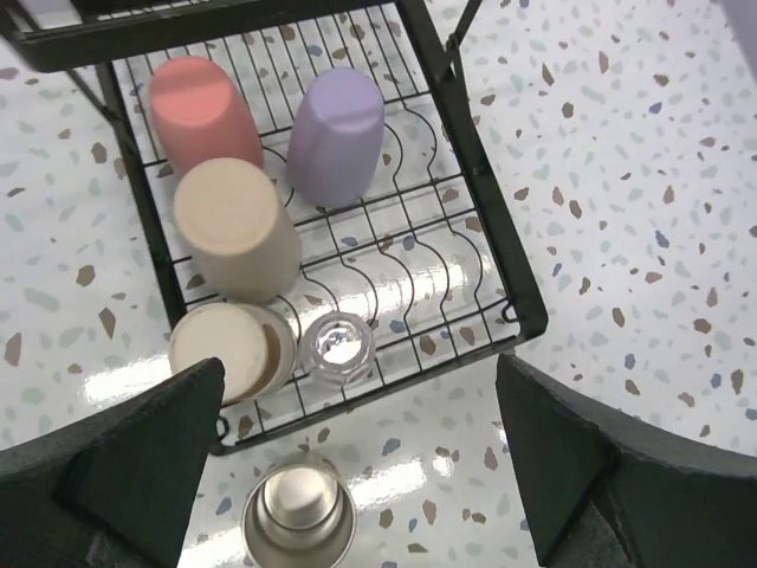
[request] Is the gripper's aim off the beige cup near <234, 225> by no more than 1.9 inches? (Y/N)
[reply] N
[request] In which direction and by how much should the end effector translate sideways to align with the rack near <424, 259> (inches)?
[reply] right by 1.8 inches
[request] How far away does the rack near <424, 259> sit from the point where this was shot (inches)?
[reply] roughly 17.5 inches
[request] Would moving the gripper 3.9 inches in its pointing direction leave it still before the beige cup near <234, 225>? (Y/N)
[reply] Y
